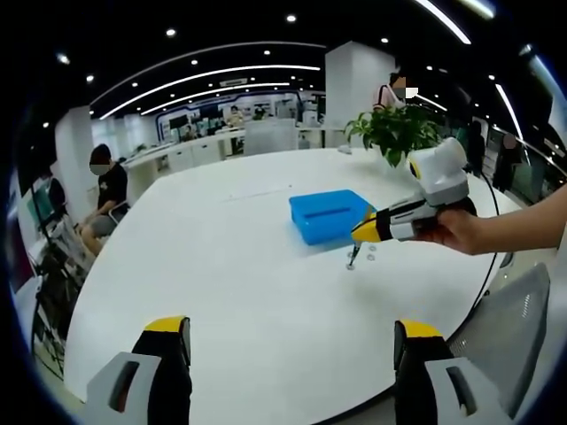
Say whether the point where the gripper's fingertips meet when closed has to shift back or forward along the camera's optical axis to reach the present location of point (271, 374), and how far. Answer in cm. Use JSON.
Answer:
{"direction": "forward", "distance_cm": 6.2}

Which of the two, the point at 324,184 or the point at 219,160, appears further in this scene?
the point at 219,160

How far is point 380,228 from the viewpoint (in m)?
0.24

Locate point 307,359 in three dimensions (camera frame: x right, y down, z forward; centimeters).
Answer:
(1.9, 16.5, 19.3)

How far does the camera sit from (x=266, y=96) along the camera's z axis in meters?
4.28

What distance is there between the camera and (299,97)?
14.715 ft

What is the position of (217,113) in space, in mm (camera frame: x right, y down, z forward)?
(-1978, -3006, 3954)

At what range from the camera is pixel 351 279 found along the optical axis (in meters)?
0.30

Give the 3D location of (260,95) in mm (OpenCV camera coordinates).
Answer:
(-921, -3723, 4213)

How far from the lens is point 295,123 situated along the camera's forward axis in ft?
4.61

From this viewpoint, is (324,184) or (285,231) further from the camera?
(324,184)

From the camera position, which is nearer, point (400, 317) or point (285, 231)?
point (400, 317)

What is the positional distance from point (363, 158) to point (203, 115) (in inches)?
188.93

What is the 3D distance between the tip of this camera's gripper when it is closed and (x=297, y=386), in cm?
13.7

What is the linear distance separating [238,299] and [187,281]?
4.51 inches

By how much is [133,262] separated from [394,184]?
884mm

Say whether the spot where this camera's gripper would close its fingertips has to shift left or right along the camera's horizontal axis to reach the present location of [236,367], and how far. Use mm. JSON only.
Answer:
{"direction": "left", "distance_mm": 75}

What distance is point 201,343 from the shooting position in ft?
0.68

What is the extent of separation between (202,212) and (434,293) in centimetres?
60.2

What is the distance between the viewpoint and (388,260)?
0.33 m

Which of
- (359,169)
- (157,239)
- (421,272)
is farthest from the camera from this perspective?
(359,169)

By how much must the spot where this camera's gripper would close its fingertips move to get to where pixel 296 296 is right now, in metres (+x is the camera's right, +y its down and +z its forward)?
(0.002, 0.047, 0.161)

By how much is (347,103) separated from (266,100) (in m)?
3.05

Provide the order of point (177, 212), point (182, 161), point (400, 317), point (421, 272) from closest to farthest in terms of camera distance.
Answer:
point (400, 317)
point (421, 272)
point (177, 212)
point (182, 161)

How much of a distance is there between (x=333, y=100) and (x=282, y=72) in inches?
101.96

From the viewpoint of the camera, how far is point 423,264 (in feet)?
1.01

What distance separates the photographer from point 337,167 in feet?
2.59
